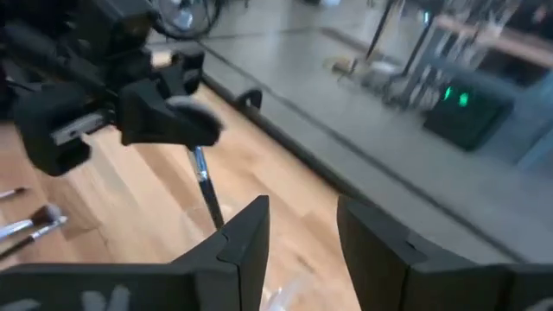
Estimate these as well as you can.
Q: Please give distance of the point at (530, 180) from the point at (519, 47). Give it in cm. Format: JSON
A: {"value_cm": 108}
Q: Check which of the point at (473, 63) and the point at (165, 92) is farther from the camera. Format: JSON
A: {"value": "point at (473, 63)"}
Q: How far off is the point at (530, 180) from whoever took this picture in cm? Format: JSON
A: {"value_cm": 232}
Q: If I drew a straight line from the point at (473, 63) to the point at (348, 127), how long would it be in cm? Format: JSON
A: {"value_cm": 125}
